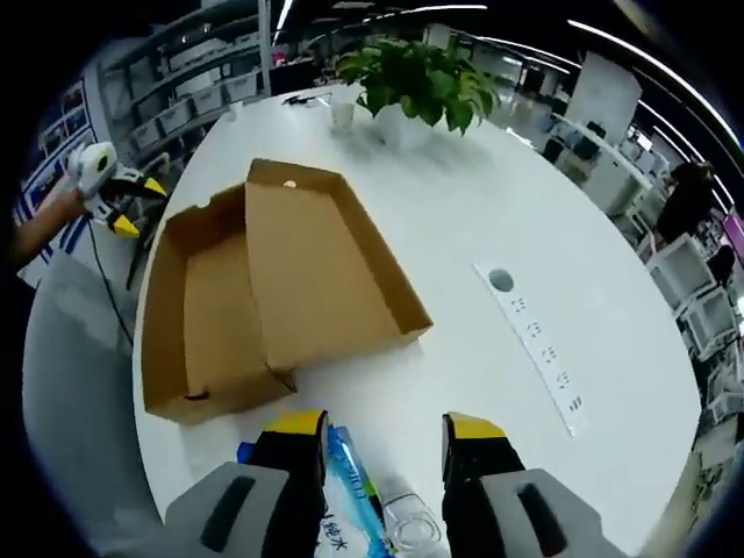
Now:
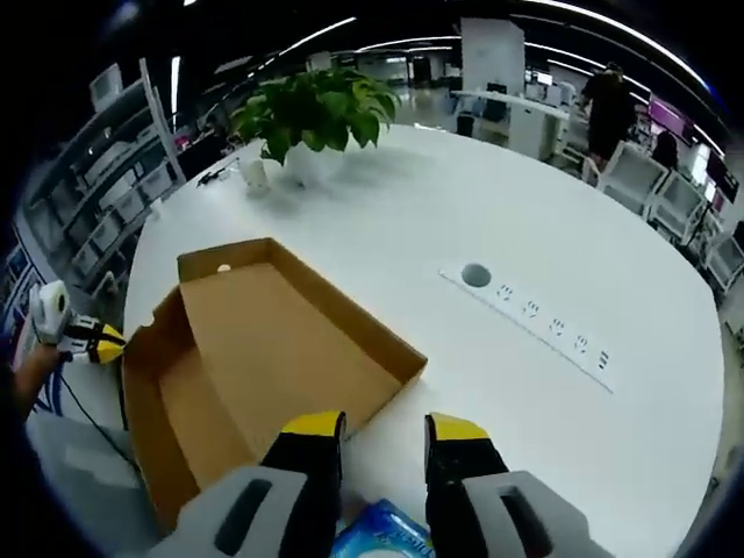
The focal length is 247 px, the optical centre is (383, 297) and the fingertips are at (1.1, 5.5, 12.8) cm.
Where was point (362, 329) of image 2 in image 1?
[388, 278]
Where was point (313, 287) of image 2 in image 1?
[362, 229]
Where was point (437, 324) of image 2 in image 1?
[452, 304]
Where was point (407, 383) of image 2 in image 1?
[406, 334]
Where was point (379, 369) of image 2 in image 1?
[388, 314]
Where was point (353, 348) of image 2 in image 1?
[375, 289]
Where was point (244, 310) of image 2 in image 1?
[297, 224]
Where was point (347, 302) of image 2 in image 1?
[386, 252]
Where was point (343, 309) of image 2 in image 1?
[380, 257]
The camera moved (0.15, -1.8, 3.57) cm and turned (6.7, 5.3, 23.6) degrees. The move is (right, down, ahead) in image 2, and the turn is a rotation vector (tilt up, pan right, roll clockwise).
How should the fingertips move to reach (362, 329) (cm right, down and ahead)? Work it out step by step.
Match in image 1: (388, 278)
Lens distortion: small
Without the rotation = (388, 278) rotated by (-6.7, -5.3, -23.6) degrees = (364, 310)
Disparity in y = 310 - 329 = -19 px
Pixels from centre = 310 - 297 = 13 px
Depth = (focal length * move down - pixels from centre * move ahead) / disparity = (247 * (-1.8) - 13 * 3.57) / (-19) = (-444.6 - 46.41) / (-19) = -491.01 / (-19) = 25.8 cm
Right of the camera = (x - centre x) * depth / focal length = (362 - 383) * 25.8 / 247 = -2.2 cm
Down from the camera = (y - centre y) * depth / focal length = (329 - 297) * 25.8 / 247 = 3.3 cm
Offset = (right, down, depth) - fingertips = (-2.2, 3.3, 25.8) - (1.1, 5.5, 12.8) = (-3.3, -2.2, 13.0) cm
Between the fingers? no
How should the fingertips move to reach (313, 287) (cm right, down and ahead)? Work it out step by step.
Match in image 1: (362, 229)
Lens distortion: too large to triangulate
Depth: about 29.0 cm
Right of the camera: about -8.5 cm
Down from the camera: about -1.2 cm
Offset = (right, down, depth) - fingertips = (-8.5, -1.2, 29.0) - (1.1, 5.5, 12.8) = (-9.6, -6.7, 16.2) cm
Between the fingers? no
